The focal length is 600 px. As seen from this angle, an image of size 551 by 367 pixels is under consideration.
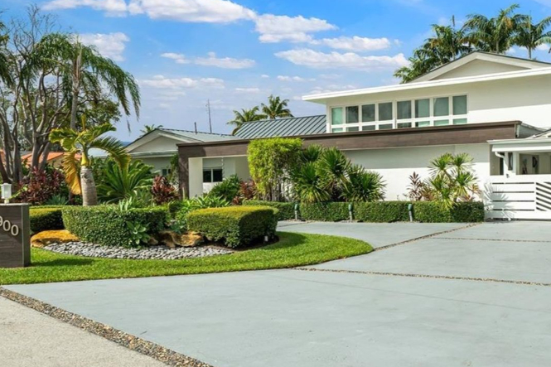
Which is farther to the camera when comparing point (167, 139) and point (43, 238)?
point (167, 139)

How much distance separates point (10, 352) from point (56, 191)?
52.6 feet

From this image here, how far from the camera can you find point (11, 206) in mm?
10911

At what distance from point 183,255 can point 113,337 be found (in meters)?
6.17

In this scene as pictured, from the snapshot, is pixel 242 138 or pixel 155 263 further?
pixel 242 138

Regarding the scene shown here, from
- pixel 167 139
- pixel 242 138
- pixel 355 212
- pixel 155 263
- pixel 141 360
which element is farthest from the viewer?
pixel 167 139

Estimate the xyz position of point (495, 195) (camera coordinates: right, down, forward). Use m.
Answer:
(7.01, 0.34, 19.53)

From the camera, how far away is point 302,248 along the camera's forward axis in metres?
13.0

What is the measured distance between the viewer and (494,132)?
65.4 feet

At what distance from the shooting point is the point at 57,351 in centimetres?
571

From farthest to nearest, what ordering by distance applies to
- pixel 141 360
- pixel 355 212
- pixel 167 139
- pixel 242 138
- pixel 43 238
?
pixel 167 139
pixel 242 138
pixel 355 212
pixel 43 238
pixel 141 360

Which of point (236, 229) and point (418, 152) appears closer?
point (236, 229)

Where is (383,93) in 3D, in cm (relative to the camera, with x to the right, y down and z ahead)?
(438, -371, 2448)

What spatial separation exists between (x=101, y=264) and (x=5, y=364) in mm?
5874

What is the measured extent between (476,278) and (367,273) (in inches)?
65.2

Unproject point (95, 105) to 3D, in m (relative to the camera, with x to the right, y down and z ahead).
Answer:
(-9.19, -3.99, 30.17)

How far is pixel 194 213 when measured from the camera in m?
13.4

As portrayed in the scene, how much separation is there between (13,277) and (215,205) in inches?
271

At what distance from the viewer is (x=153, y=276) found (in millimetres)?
10186

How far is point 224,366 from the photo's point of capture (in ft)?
17.0

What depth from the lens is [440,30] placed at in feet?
136

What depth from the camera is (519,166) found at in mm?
21547

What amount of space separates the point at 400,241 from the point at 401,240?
17 cm
